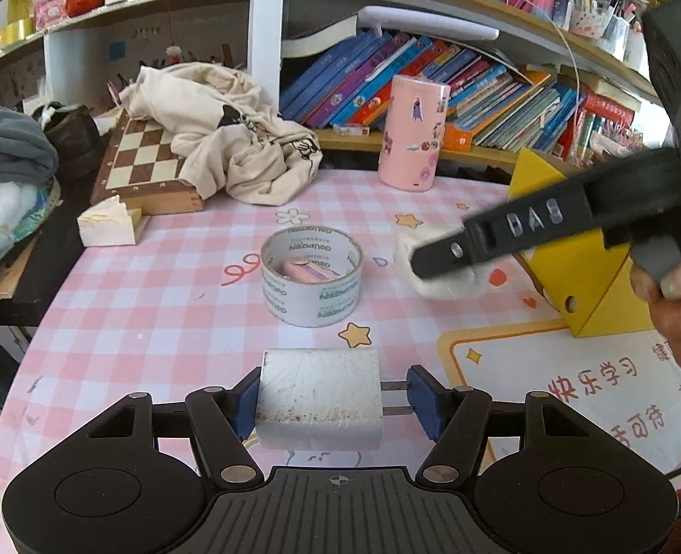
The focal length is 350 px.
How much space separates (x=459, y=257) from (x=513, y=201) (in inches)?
2.19

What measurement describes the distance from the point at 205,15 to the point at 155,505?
84.1 centimetres

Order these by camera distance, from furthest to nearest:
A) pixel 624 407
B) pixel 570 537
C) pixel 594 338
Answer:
1. pixel 594 338
2. pixel 624 407
3. pixel 570 537

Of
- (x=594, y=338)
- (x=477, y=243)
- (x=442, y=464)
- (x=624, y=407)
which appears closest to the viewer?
(x=442, y=464)

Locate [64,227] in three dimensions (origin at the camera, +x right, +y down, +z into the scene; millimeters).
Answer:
(-332, -64, 316)

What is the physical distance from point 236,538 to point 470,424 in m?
0.061

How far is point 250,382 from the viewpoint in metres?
0.122

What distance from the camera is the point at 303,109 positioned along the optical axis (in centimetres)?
54.7

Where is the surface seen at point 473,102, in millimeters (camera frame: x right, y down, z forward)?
(252, -334, 563)

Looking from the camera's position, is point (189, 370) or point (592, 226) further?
point (189, 370)

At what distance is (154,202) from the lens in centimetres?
36.9

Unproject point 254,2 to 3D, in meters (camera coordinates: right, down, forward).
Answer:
(-0.116, -0.376, 0.350)

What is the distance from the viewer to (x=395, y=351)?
261mm

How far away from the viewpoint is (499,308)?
0.310m

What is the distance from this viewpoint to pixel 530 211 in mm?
96

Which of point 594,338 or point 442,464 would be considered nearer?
point 442,464

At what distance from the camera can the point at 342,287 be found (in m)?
0.258

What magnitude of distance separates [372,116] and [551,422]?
58.3 centimetres

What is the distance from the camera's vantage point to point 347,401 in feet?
0.404

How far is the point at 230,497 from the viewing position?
0.051 meters

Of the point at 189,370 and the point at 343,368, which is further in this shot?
the point at 189,370

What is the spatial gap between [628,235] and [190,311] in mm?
300

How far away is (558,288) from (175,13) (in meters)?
0.875
